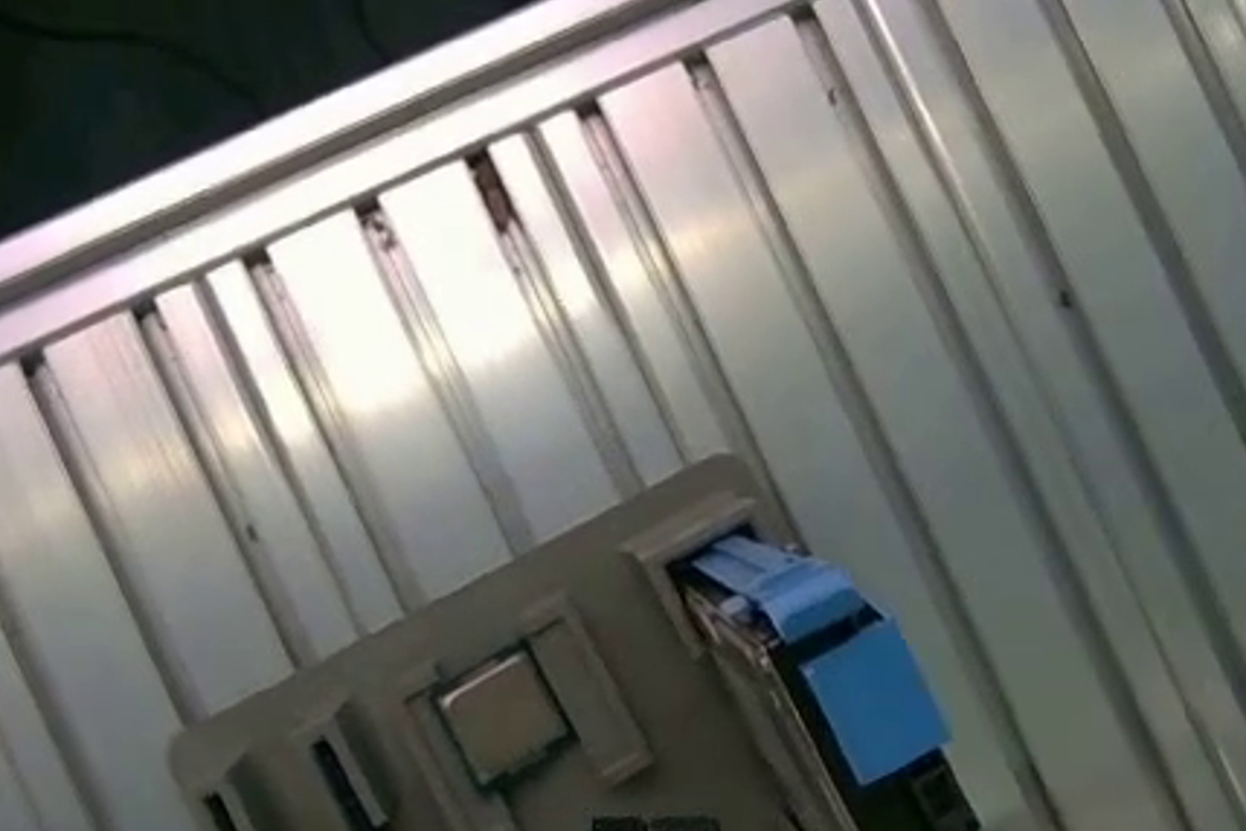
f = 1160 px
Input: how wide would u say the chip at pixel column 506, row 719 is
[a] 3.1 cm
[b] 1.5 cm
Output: [a] 3.1 cm
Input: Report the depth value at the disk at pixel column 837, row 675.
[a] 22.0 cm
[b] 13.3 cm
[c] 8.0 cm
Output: [a] 22.0 cm
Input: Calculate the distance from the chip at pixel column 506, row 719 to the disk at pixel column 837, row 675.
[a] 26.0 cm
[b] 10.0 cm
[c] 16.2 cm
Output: [c] 16.2 cm
